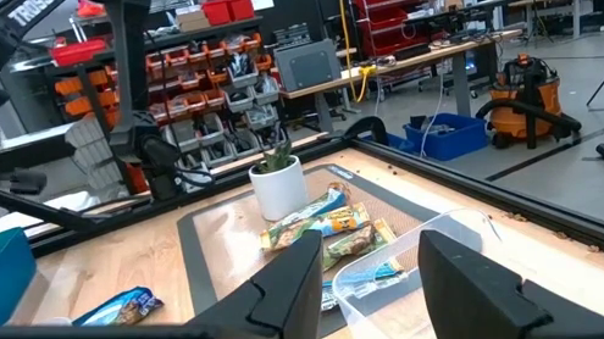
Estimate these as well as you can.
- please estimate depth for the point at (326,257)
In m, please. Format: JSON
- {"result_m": 0.416}
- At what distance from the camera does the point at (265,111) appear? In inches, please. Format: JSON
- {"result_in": 95.2}
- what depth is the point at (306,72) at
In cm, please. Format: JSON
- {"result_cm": 234.1}
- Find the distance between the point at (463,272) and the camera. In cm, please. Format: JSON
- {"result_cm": 7.6}
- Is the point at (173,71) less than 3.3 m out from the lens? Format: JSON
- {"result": true}
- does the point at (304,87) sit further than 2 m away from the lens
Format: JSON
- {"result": true}
